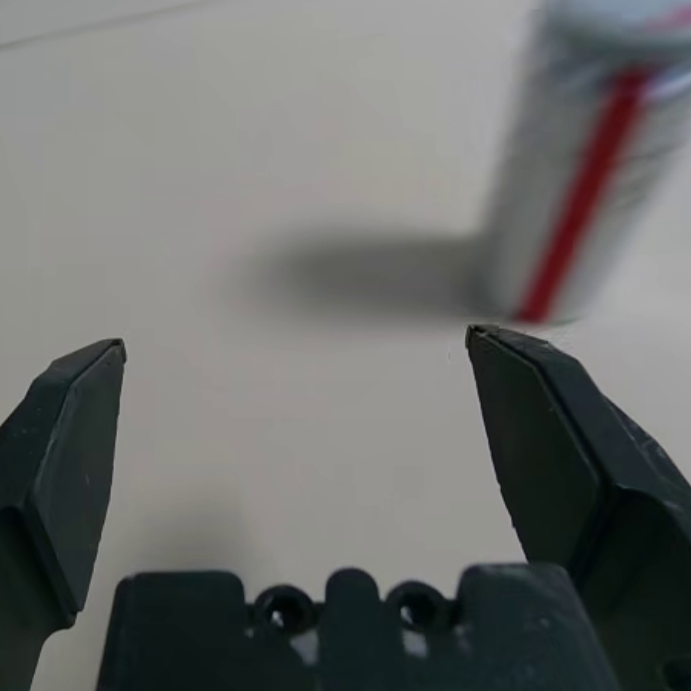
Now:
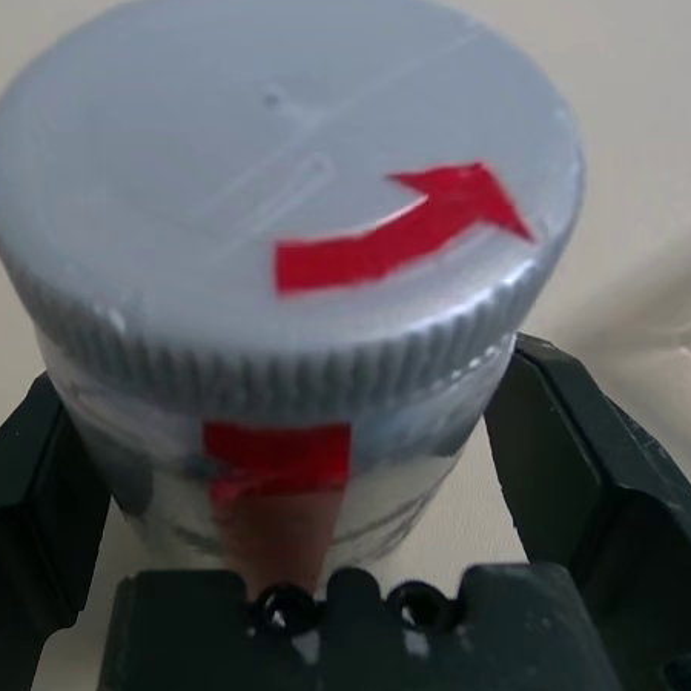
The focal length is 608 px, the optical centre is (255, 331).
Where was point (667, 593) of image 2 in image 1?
on the gripper
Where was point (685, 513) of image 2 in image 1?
on the gripper
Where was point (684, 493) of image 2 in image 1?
on the gripper
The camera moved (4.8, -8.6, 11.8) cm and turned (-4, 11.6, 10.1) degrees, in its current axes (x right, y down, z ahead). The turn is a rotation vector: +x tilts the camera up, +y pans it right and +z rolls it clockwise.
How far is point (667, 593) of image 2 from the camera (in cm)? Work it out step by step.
In image 1: it moves with the camera, so can't triangulate
Estimated depth ≈ 7.1 cm
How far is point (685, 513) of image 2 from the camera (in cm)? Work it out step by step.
In image 1: it moves with the camera, so can't triangulate
Estimated depth ≈ 7.1 cm
